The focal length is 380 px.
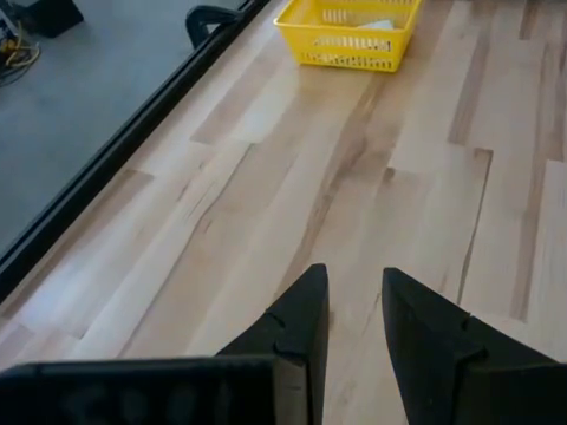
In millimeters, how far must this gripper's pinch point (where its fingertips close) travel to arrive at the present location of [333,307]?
179

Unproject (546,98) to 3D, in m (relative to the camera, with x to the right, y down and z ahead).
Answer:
(0.258, -0.113, 0.350)

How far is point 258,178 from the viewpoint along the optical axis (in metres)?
0.374

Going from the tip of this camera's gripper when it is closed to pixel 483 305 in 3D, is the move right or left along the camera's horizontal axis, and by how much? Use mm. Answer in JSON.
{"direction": "right", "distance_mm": 118}

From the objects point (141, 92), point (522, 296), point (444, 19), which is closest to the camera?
point (522, 296)

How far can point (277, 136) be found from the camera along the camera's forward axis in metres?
0.403

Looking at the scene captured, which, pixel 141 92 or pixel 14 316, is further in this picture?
pixel 141 92

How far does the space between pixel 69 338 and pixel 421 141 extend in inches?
13.58

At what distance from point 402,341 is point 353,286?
205 mm

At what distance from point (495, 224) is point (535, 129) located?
119mm

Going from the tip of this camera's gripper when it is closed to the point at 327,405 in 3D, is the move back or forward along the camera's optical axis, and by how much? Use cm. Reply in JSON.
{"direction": "forward", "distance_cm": 13.3}

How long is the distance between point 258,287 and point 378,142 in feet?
0.593

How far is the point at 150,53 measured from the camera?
2359mm

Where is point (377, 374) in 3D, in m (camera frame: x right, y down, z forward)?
(0.062, 0.106, 0.244)

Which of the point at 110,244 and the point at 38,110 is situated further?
the point at 38,110

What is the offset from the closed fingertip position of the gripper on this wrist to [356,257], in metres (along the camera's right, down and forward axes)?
(0.036, 0.016, 0.191)

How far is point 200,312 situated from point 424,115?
0.280 metres

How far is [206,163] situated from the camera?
1.322 ft

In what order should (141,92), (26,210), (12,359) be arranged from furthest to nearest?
(141,92) → (26,210) → (12,359)

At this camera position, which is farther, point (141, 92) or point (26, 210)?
point (141, 92)

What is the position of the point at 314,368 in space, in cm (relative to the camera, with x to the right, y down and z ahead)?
(0.6, 2.8, 6.8)

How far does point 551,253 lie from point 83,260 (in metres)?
0.390

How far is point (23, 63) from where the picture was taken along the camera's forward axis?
8.535ft

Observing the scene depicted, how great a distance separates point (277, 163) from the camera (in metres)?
0.380

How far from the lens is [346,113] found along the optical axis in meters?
0.401

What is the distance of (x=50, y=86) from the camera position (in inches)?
93.05

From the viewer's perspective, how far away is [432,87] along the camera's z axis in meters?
0.395
